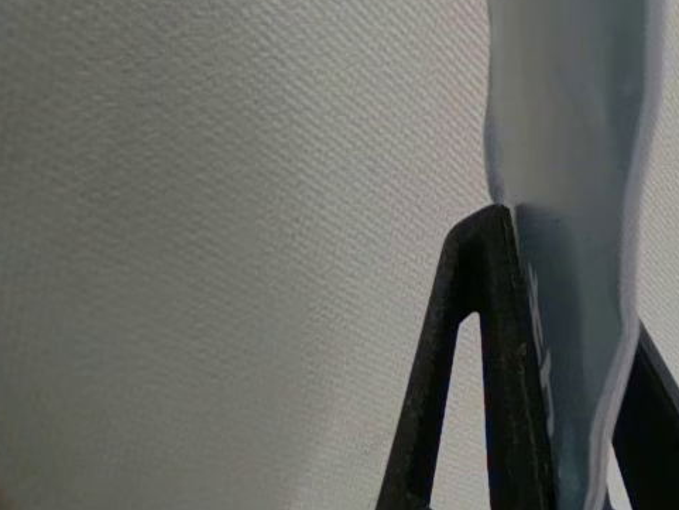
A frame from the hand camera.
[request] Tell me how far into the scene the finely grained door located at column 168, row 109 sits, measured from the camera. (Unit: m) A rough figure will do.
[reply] I'd say 0.19 m.
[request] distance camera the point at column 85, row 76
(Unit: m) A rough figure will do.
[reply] 0.18 m, roughly.
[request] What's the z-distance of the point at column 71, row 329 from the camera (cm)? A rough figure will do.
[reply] It's 19 cm away.
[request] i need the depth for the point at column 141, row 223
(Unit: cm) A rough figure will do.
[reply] The depth is 19 cm.
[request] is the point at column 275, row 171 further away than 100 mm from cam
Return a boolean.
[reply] True
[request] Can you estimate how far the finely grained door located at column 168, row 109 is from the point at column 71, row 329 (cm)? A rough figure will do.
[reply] ~5 cm
